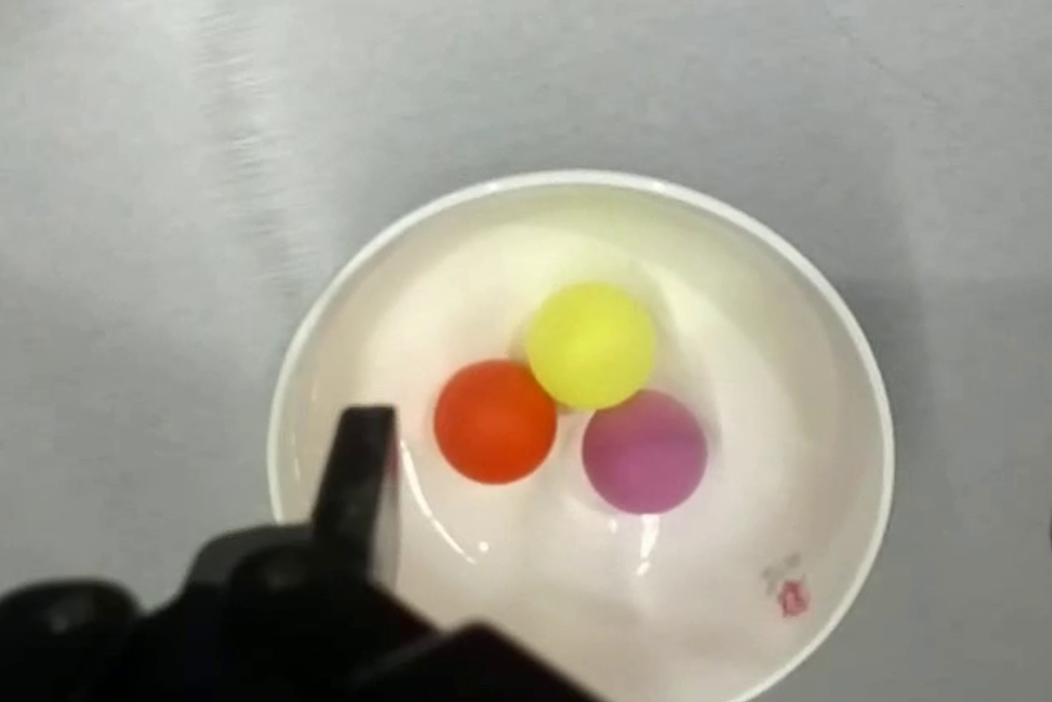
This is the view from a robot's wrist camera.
Working up from the photo's lower edge, would the purple ball at pixel (644, 453) be met later than the yellow ball at pixel (590, 345)? Answer: no
To fix the centring error on the white bowl at pixel (774, 369), should the camera be rotated right or left? Answer: right
